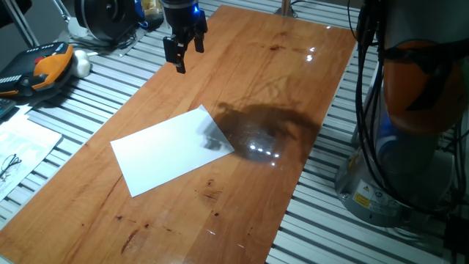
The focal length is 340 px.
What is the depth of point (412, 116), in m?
0.50
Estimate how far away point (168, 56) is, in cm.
75.8
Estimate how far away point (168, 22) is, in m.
0.74
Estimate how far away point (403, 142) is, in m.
0.55
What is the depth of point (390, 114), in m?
0.53
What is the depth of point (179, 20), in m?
0.72
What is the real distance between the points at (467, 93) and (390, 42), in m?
0.13
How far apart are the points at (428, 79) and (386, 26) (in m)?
0.10
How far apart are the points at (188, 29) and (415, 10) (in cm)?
47.1
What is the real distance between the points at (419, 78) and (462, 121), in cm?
10.0
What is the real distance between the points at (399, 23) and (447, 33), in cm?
6.2
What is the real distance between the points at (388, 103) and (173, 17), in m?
0.46
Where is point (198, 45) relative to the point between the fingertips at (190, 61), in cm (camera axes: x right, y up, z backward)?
1.7, 4.2, -1.3
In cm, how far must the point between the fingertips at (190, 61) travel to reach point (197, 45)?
4.7
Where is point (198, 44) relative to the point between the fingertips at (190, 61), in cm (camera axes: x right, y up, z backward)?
1.9, 4.4, -0.8
